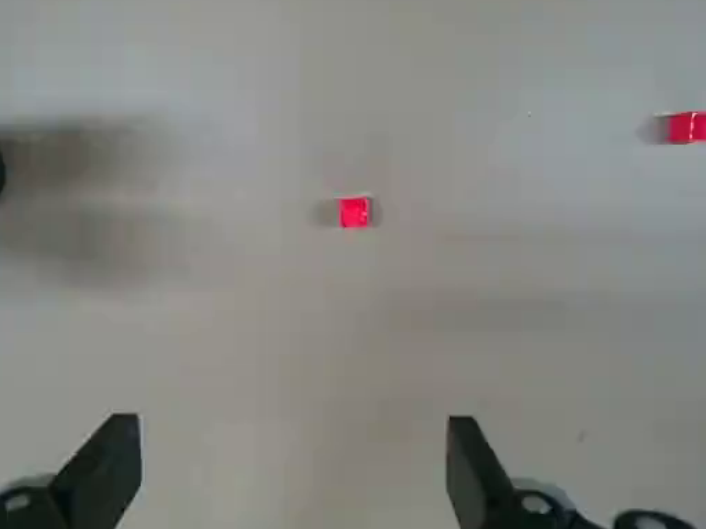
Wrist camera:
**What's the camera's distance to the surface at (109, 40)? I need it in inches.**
approx. 23 inches

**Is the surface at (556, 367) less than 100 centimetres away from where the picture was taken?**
yes

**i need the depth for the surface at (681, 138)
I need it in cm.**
approx. 61 centimetres

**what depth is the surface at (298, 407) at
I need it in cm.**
approx. 66 centimetres

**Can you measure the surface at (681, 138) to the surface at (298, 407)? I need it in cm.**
approx. 54 centimetres

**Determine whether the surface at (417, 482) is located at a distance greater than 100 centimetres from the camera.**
no

